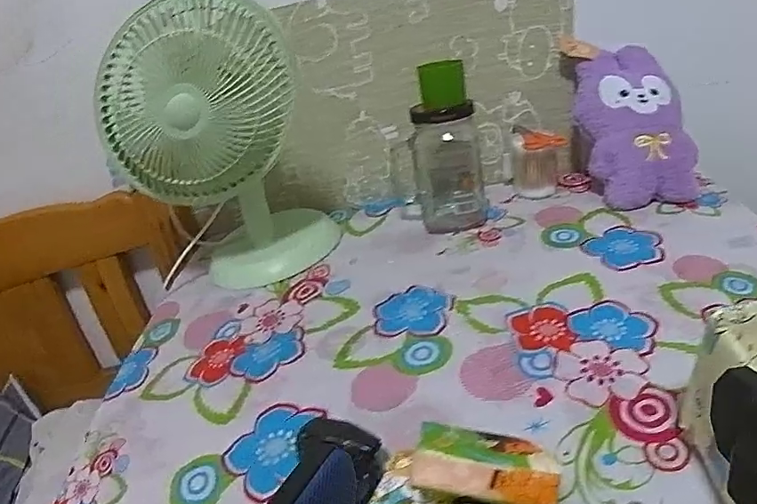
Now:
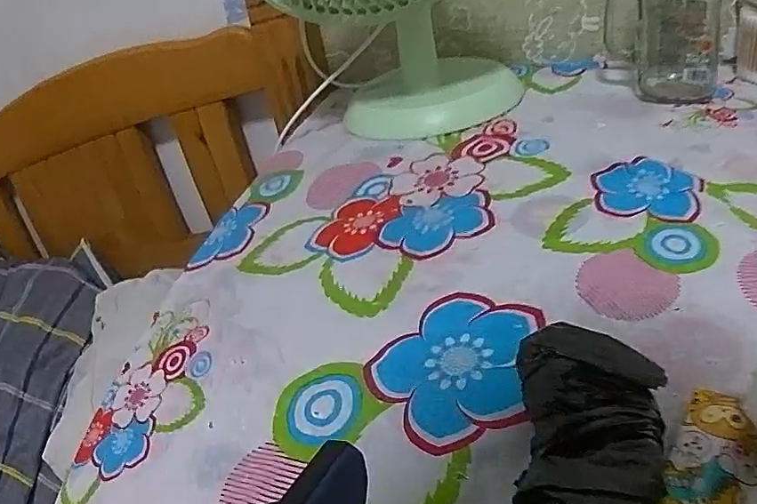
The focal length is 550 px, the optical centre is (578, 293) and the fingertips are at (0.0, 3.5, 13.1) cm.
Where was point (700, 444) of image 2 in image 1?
[391, 481]
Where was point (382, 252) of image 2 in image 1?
[232, 379]
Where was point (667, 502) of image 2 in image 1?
out of view
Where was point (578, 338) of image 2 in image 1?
[327, 425]
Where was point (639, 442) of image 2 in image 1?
[360, 482]
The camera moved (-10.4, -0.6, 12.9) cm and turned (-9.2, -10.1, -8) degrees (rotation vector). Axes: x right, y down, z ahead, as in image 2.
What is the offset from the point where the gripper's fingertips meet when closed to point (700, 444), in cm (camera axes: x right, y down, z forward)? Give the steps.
Match in image 1: (391, 481)
Lens distortion: too large to triangulate
Depth ≈ 17.8 cm
Right of the camera ≈ 4.1 cm
Down from the camera ≈ 5.1 cm
From the fingertips = (right, down, depth) − fingertips = (4.1, 5.1, 17.8) − (0.0, 3.5, 13.1) = (4.1, 1.6, 4.7) cm
Between the fingers? no
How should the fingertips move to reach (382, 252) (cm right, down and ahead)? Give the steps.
Match in image 1: (232, 379)
Lens distortion: too large to triangulate
Depth ≈ 31.1 cm
Right of the camera ≈ -11.7 cm
Down from the camera ≈ -2.4 cm
From the fingertips = (right, down, depth) − fingertips = (-11.7, -2.4, 31.1) − (0.0, 3.5, 13.1) = (-11.7, -5.9, 18.0) cm
Between the fingers? no
